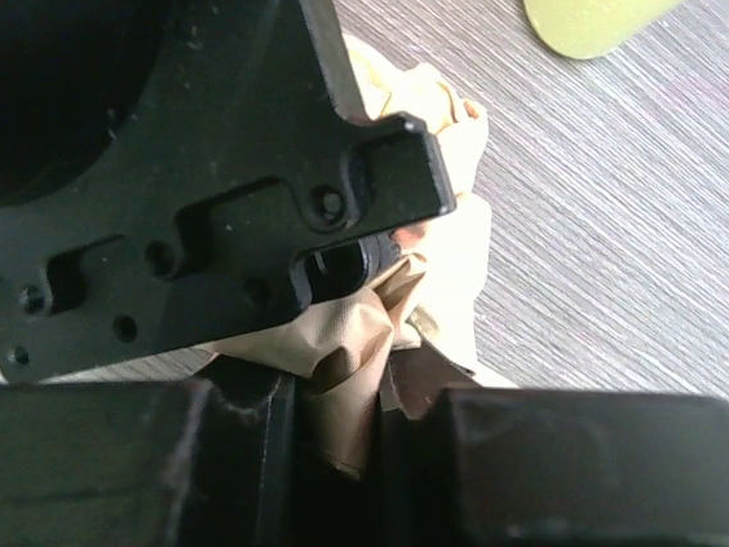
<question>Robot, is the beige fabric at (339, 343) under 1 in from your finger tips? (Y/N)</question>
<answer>N</answer>
